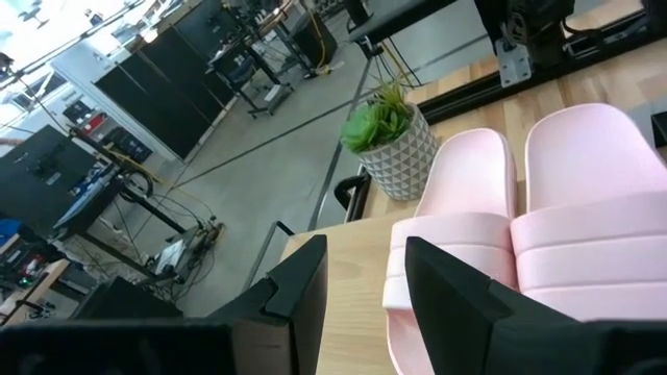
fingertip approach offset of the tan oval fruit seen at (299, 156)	no tan oval fruit visible
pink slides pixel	(584, 208)
